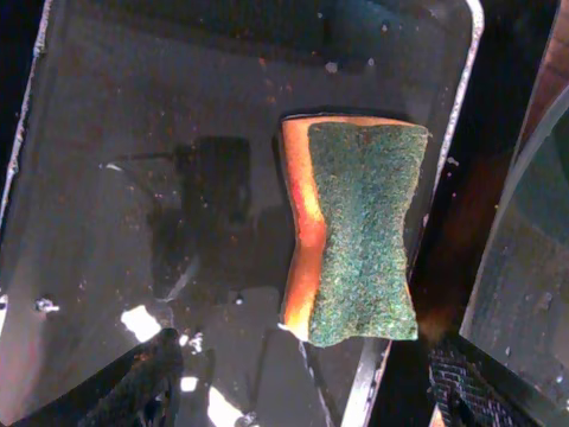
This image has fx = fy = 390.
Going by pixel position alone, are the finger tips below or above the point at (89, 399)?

above

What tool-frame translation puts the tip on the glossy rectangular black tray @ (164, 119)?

left 5.6 cm; up 3.9 cm; forward 8.3 cm

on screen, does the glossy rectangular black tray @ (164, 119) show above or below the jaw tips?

above

